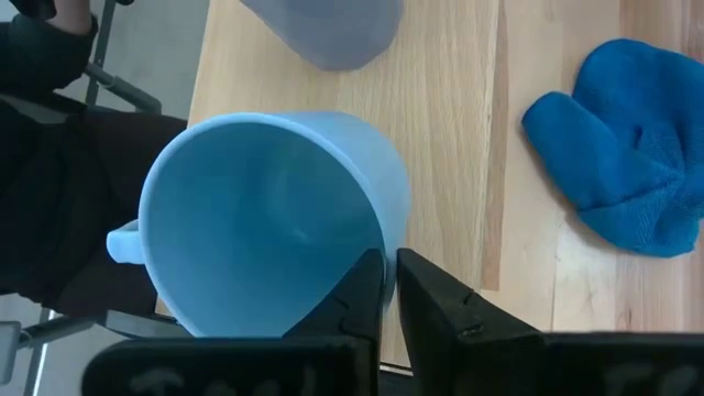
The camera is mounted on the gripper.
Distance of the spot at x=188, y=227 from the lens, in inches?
4.9 in
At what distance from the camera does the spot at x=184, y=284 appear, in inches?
4.7 in
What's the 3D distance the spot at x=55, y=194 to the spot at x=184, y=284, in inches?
27.2 in
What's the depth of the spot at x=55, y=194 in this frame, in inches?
24.6 in
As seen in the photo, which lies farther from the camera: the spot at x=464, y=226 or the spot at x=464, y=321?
The spot at x=464, y=226
